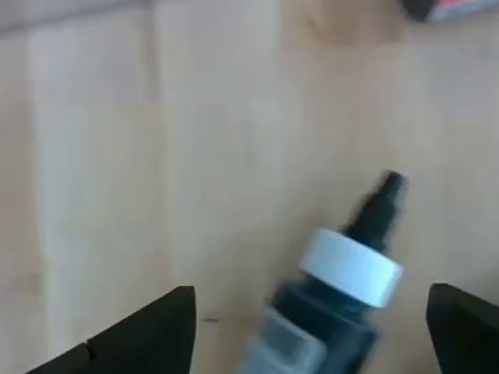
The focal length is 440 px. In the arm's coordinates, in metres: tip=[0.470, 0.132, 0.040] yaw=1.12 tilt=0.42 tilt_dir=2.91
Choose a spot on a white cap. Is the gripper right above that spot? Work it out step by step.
White cap: at (351, 268)
Going straight down, the gripper lands at: (324, 303)
Gap right in the image ≈ 0.008 m
Gap up in the image ≈ 0.009 m
Image right, in the arm's axes = (cos(yaw), sin(yaw)) = (cos(1.12), sin(1.12)) = (0.436, 0.900)
Image up, in the arm's axes = (-sin(yaw), cos(yaw)) = (-0.900, 0.436)
Move = gap right · image right + gap up · image up = 0.008 · (0.436, 0.900) + 0.009 · (-0.900, 0.436) = (-0.005, 0.011) m
Goal = tip + move = (0.470, 0.132) + (-0.005, 0.011) = (0.465, 0.143) m
Distance to move = √((-0.005)² + 0.011²) = 0.012 m
Lined up (within 0.02 m)? 0.012 < 0.02, so yes
